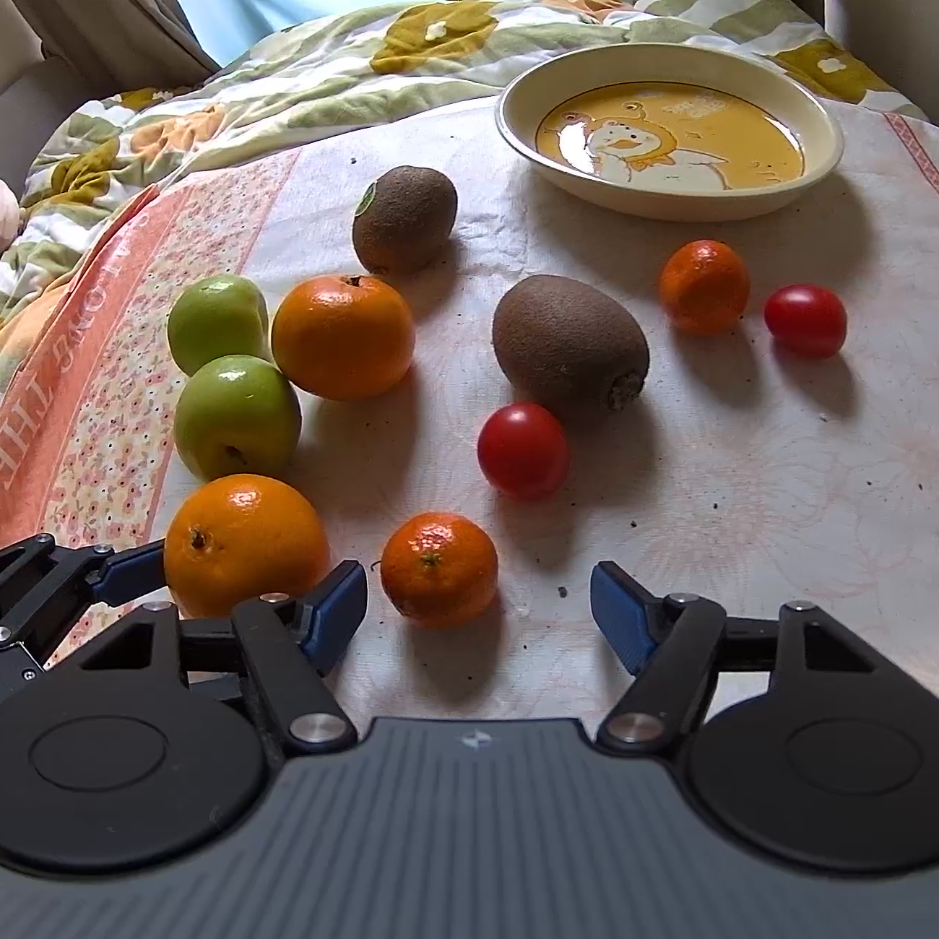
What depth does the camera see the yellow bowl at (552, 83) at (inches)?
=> 11.4in.
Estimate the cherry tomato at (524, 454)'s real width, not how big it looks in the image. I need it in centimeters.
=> I'd estimate 3.0cm.
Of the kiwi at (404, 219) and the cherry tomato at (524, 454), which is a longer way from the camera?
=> Probably the kiwi.
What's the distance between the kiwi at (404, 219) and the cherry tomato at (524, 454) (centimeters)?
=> That's roughly 13.0cm.
